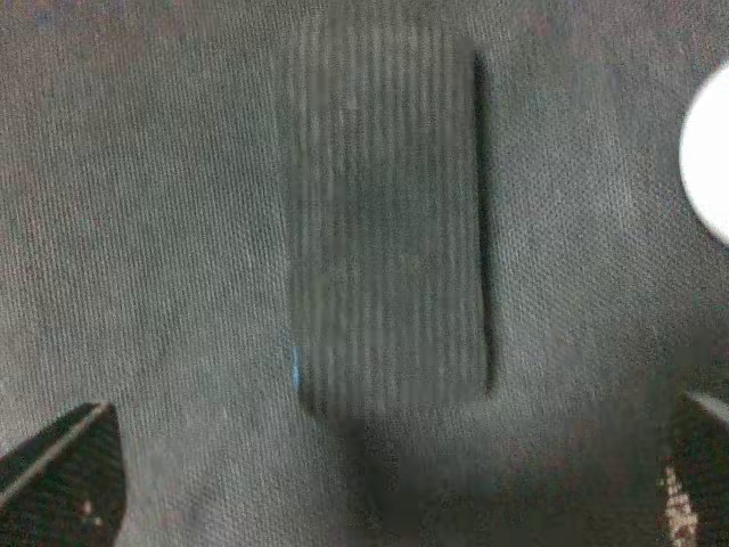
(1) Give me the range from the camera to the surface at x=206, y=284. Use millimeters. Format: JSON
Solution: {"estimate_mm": 218}
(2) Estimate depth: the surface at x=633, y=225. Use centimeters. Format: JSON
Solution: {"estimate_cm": 22.2}
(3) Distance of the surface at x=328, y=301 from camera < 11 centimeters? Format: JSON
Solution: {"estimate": false}
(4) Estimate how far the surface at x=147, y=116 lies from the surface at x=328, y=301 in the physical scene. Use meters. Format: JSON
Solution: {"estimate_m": 0.081}
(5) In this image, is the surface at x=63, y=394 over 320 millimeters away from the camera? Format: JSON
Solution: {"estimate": false}
